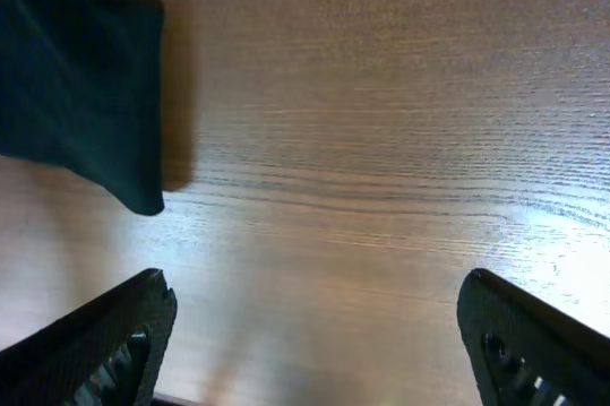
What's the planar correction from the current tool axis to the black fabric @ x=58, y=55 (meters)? left 0.166; up 0.059
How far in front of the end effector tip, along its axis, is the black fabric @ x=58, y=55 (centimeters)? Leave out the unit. 17.8
